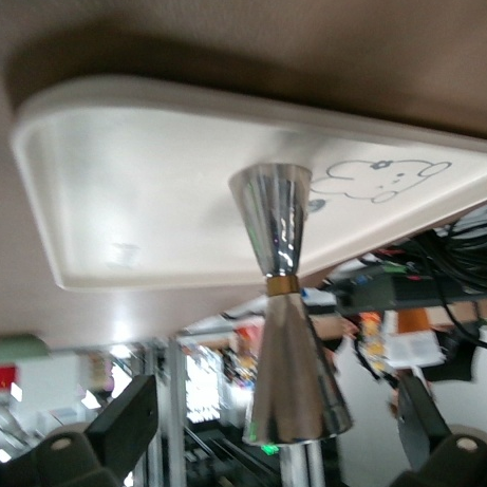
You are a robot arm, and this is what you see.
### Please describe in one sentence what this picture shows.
An upside-down view shows a shiny metal double-ended jigger with a gold-coloured band on a white tray bearing a line drawing of a cartoon animal, with dark gripper fingers at the edges and a cluttered room in the background.

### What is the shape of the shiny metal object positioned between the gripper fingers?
An hourglass shape

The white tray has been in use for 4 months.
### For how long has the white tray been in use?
4 months

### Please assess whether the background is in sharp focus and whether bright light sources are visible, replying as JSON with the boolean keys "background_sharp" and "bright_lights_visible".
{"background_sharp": false, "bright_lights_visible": true}

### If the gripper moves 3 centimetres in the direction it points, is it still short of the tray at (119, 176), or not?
No.

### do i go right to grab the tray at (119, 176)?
No.

